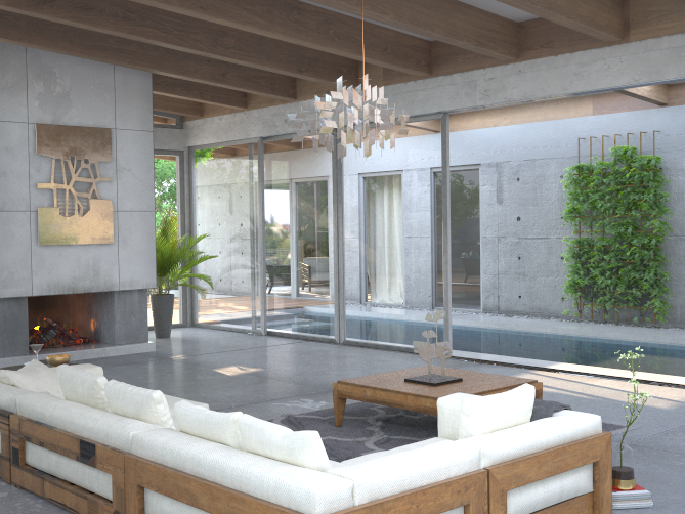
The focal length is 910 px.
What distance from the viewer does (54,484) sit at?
4.86m

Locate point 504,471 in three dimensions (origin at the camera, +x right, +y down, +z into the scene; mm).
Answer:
(711, 942, 3993)

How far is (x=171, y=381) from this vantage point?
29.1ft

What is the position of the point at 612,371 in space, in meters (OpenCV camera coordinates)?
(2.70, 1.14, 9.06)

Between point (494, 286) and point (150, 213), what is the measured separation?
6.26 meters

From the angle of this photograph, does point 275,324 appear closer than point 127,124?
No

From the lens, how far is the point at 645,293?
12678mm

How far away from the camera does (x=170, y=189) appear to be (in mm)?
13689

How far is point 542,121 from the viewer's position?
14.2 metres

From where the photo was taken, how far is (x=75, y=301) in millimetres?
11627

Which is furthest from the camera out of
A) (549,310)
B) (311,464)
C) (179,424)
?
(549,310)

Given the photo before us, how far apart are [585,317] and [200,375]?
6.74m

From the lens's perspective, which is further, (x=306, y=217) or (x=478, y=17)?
(x=306, y=217)

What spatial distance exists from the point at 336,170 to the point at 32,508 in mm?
7225

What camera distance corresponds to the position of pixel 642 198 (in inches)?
498

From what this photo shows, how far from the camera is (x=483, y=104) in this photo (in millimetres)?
9520

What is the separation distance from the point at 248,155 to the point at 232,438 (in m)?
8.99

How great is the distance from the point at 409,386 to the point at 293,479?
9.84 feet

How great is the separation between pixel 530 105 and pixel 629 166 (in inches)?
85.0

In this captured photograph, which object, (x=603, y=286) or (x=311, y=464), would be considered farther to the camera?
(x=603, y=286)

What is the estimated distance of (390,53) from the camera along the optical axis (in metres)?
9.59

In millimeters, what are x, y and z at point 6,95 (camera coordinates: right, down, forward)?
(-3635, -1746, 9822)

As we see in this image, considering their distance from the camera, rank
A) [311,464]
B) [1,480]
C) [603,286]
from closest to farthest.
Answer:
[311,464], [1,480], [603,286]
